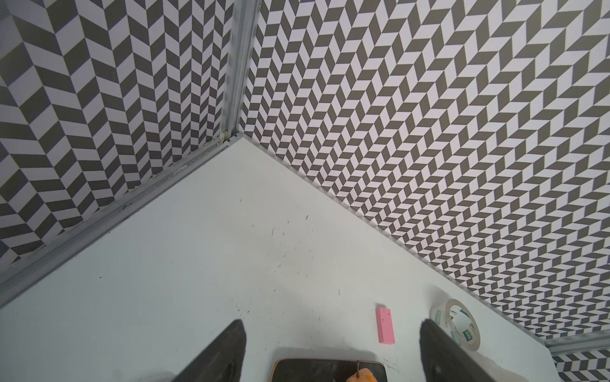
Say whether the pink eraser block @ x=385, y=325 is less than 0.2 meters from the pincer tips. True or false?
false

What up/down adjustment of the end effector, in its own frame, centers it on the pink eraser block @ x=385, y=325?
down by 0.306 meters

